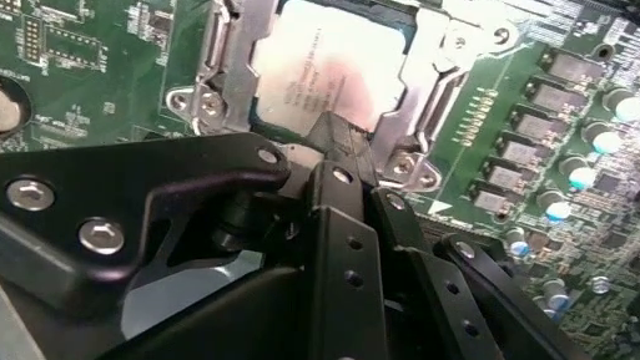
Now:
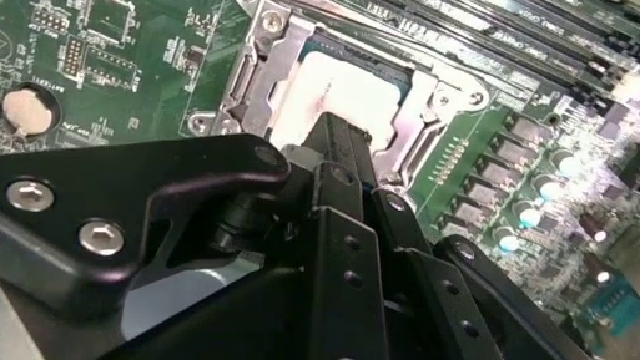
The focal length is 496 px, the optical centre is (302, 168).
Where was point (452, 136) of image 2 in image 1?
[475, 86]
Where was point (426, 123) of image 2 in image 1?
[441, 73]
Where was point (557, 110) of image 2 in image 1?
[608, 39]
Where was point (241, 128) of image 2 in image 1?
[222, 101]
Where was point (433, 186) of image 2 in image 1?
[459, 149]
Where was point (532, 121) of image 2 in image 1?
[576, 57]
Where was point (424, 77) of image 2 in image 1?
[432, 16]
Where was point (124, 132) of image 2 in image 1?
[100, 119]
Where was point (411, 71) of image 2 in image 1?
[415, 10]
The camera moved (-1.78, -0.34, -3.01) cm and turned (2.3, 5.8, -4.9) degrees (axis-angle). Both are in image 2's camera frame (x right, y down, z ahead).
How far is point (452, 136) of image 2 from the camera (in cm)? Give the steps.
Match in image 1: (475, 86)
Lens distortion: small
With the camera's turn undone = (475, 86) rotated by (-2.3, -5.8, 4.9) degrees = (425, 121)
Disparity in x = 425 - 452 = -27 px
Pixels from centre = 425 - 302 = 123 px
Depth = (focal length * move right - pixels from centre * move ahead) / disparity = (496 * (-1.78) - 123 * (-3.01)) / (-27) = (-882.88 - (-370.23)) / (-27) = -512.65 / (-27) = 19.0 cm
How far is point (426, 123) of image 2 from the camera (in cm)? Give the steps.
Match in image 1: (441, 73)
Lens distortion: small
With the camera's turn undone = (441, 73) rotated by (-2.3, -5.8, 4.9) degrees = (394, 105)
Disparity in x = 394 - 426 = -32 px
Pixels from centre = 394 - 302 = 92 px
Depth = (focal length * move right - pixels from centre * move ahead) / disparity = (496 * (-1.78) - 92 * (-3.01)) / (-32) = (-882.88 - (-276.92)) / (-32) = -605.96 / (-32) = 18.9 cm
